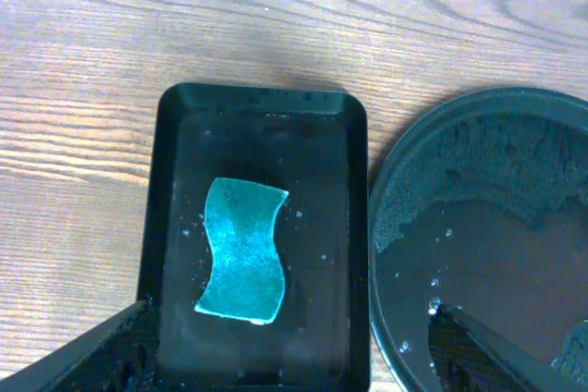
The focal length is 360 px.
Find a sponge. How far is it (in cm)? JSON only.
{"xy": [243, 250], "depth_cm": 29.6}
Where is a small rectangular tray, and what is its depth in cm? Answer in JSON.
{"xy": [259, 120], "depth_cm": 35.3}
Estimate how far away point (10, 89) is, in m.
0.343
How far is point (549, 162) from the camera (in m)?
0.369
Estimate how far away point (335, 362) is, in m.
0.312
